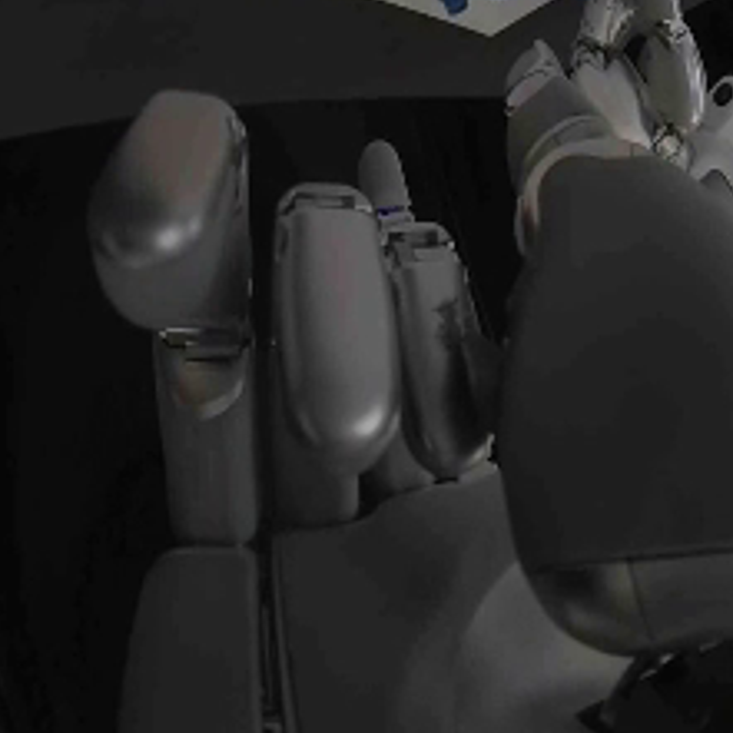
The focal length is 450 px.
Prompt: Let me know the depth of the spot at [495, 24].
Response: The camera is 14.0 inches from the spot at [495, 24].

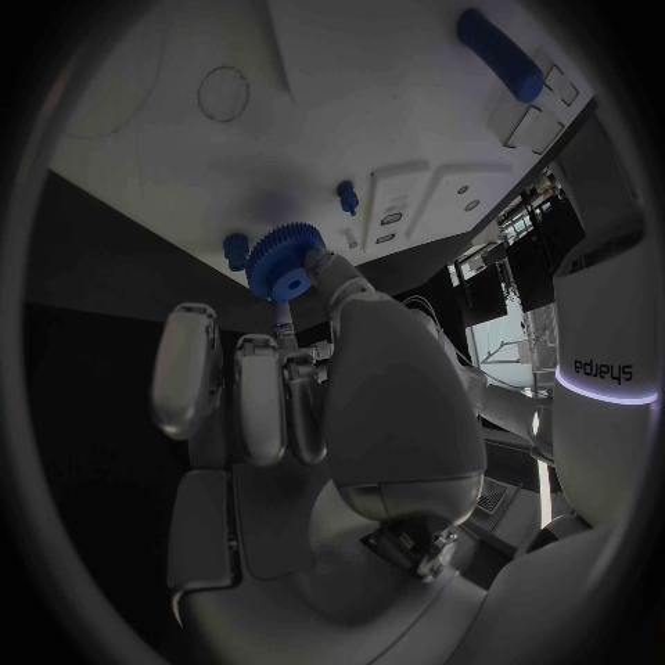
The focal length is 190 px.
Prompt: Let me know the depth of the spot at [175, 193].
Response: The camera is 3.0 inches from the spot at [175, 193].

